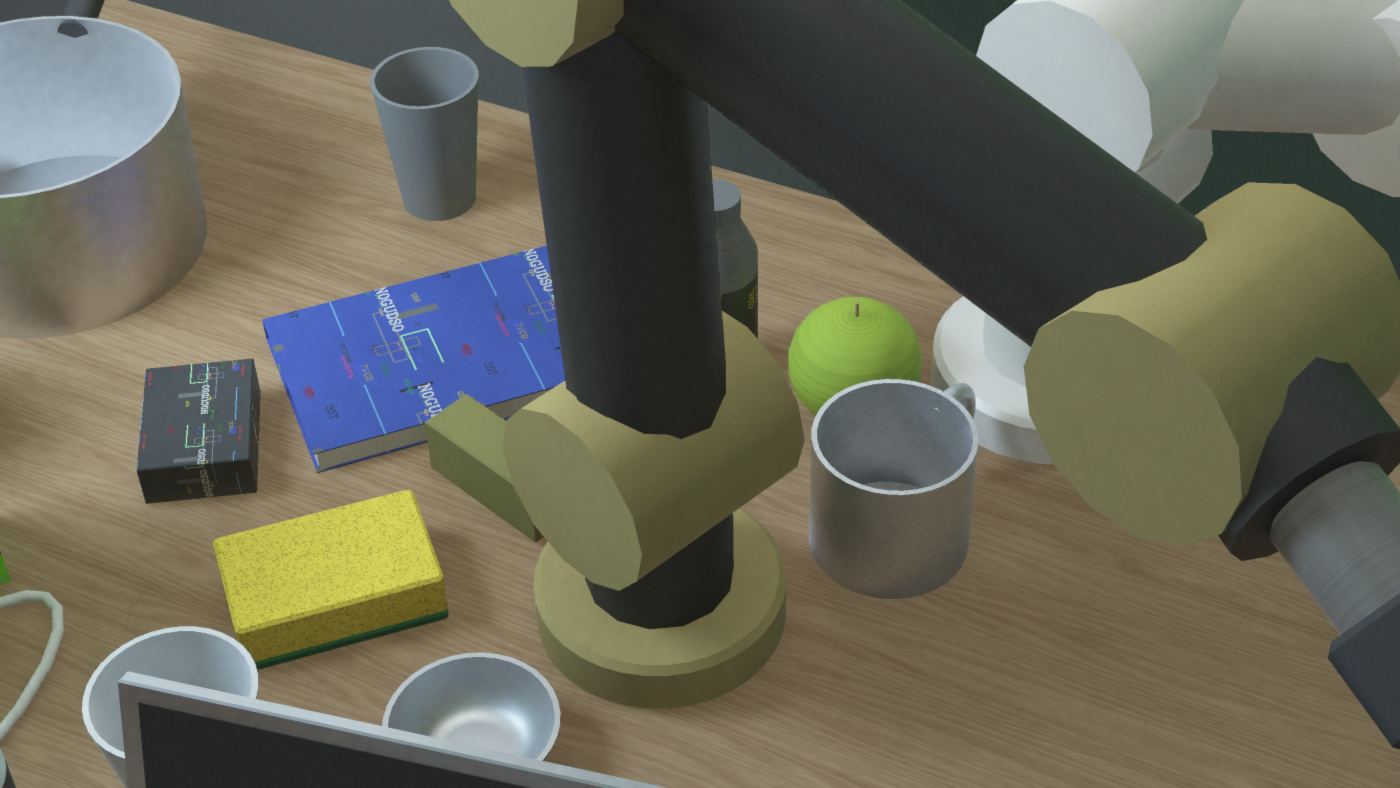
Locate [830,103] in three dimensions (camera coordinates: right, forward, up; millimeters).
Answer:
(52, 852, 115)

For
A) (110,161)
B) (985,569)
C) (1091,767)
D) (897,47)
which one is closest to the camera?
(897,47)

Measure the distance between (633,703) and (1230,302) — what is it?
45.1 cm

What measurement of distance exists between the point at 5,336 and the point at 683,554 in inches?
20.76

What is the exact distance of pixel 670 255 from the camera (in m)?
0.985

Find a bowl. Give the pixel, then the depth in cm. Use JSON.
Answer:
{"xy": [479, 704], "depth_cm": 114.4}

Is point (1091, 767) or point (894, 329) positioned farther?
point (894, 329)

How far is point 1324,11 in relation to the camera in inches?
44.49

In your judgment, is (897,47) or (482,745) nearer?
(897,47)

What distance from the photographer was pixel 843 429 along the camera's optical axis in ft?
4.010

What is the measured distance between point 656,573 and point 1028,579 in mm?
229

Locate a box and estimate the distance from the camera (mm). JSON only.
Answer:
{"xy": [199, 431], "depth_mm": 1269}

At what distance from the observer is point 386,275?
4.650ft

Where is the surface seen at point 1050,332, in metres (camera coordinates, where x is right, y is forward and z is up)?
(0.137, 0.842, 0.024)

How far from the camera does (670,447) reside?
105.0 cm

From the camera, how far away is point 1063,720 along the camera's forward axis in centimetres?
113.7

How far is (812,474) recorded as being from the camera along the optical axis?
118.9 centimetres

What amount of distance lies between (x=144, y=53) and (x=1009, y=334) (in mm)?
609

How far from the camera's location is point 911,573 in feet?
3.898
